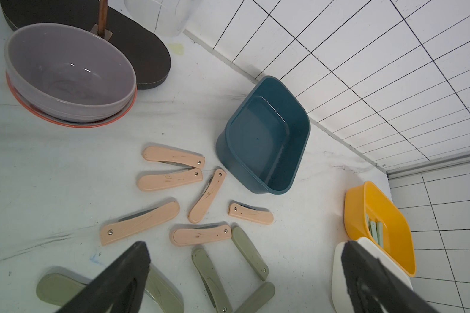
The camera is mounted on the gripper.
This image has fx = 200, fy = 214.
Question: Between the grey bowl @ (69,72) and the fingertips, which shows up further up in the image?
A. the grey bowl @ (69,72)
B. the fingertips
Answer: A

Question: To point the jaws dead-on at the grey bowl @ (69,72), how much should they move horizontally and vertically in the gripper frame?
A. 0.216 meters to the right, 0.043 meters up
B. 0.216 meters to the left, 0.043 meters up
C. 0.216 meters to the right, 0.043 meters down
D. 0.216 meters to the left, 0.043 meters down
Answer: B

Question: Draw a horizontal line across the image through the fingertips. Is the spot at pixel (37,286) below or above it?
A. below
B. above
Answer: A

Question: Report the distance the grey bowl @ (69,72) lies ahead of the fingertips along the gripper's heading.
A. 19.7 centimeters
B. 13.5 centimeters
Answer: A

